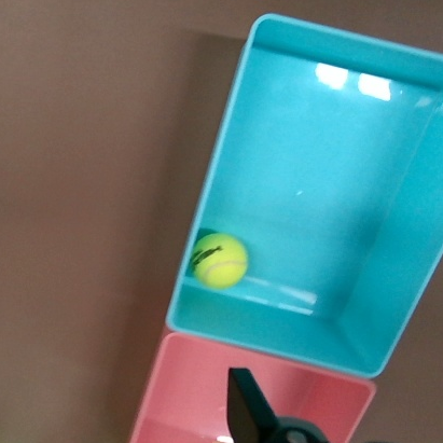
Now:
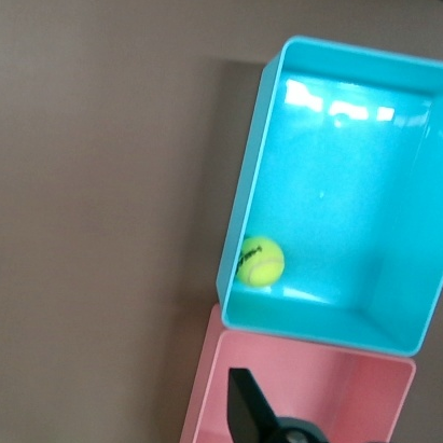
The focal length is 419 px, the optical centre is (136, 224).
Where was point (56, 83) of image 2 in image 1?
[11, 48]
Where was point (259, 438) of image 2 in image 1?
on the gripper
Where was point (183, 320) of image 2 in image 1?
[140, 311]
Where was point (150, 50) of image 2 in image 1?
[115, 15]
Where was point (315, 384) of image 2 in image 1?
[275, 388]
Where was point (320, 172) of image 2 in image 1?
[299, 167]
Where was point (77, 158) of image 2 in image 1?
[32, 133]
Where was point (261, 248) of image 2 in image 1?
[221, 247]
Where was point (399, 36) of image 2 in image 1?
[407, 14]
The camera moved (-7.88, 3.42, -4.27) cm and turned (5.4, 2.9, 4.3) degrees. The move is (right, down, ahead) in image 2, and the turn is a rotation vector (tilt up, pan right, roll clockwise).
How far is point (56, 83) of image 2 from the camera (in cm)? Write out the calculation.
Same point in image 1: (11, 48)
Lens distortion: small
Without the rotation = (11, 48) rotated by (-5.4, -2.9, -4.3) degrees = (-19, 101)
Disparity in x = -19 - 56 = -75 px
Pixels from centre = -19 - 136 = -155 px
Depth = (focal length × move right - pixels from centre × move ahead) / disparity = (419 × (-7.88) - (-155) × (-4.27)) / (-75) = (-3301.72 - 661.85) / (-75) = -3963.57 / (-75) = 52.8 cm
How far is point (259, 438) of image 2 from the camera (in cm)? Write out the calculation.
Same point in image 1: it moves with the camera, so can't triangulate
Depth by eye ≈ 11.3 cm
